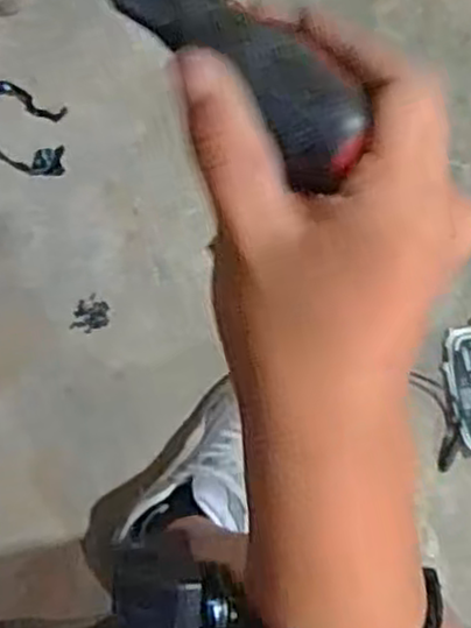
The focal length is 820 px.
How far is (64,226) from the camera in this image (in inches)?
33.89

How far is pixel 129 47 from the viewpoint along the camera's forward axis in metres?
0.870

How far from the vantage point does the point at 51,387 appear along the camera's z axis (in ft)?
2.761

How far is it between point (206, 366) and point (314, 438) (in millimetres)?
598

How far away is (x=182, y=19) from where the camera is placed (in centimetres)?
25.1

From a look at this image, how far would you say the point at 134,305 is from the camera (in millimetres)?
858

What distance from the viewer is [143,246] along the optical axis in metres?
0.864

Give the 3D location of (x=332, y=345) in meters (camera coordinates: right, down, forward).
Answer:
(0.027, 0.008, 0.243)

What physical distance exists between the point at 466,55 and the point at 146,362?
0.497 meters

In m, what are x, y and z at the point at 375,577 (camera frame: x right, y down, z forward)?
(0.042, 0.079, 0.268)

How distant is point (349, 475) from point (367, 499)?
0.010 metres

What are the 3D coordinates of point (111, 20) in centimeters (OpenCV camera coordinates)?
(-13.8, -32.6, 86.8)

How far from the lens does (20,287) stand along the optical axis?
2.794 feet

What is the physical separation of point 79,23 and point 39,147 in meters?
0.148

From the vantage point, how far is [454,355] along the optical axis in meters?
0.879

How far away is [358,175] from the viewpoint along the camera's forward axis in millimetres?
231
